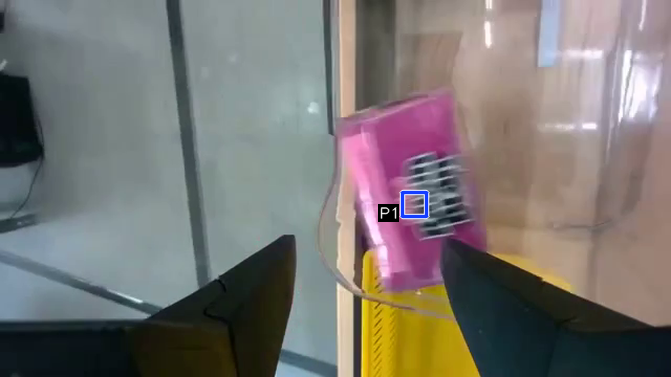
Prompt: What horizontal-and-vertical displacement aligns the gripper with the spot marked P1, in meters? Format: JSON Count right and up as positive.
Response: {"right_m": 0.018, "up_m": 0.009}

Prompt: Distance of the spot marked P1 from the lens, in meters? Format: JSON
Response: {"answer_m": 0.124}

